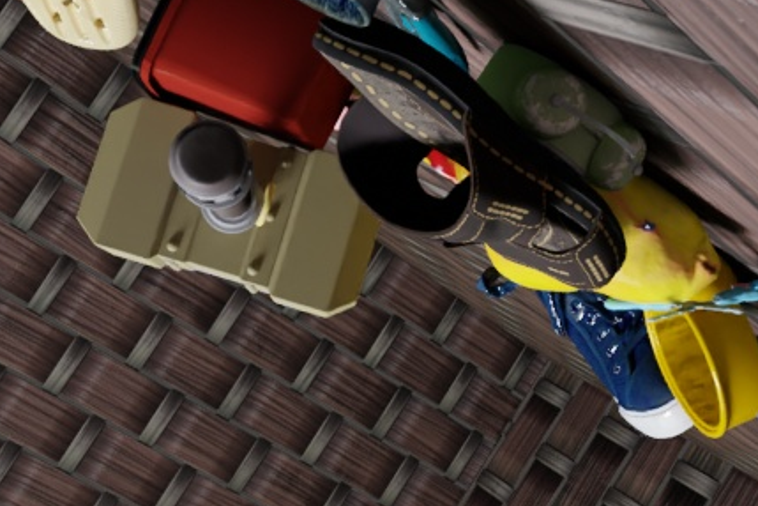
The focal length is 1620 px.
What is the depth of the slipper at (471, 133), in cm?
84.7
